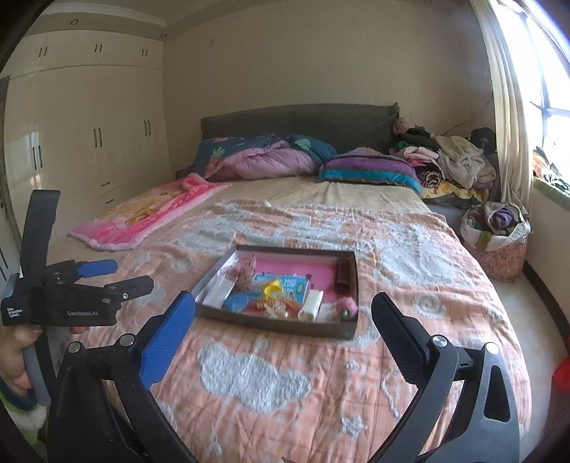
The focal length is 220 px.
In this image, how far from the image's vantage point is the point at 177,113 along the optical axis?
2375mm

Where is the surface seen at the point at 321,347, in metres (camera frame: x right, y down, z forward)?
(0.059, 0.175, 0.299)

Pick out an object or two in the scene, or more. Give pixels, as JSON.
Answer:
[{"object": "full basket", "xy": [495, 242]}]

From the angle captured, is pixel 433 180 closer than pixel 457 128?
Yes

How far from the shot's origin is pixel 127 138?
76.30 inches

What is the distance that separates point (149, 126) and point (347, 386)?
3146 mm

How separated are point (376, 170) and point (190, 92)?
8.238 ft

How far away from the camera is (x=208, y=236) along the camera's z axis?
686 millimetres

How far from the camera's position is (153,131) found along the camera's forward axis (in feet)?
7.529

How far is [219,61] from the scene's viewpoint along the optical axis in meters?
1.981

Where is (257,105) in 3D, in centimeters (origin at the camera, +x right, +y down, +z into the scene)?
(-29.5, -144.1, 215.6)

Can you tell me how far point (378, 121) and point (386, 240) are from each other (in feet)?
5.622

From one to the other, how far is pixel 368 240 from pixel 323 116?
177.1cm

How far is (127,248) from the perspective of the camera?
2.110ft

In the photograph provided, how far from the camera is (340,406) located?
20.9 centimetres

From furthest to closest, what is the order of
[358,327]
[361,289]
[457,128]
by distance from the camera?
[457,128] → [361,289] → [358,327]

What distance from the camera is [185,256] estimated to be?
565mm

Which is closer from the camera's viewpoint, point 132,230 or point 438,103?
point 132,230
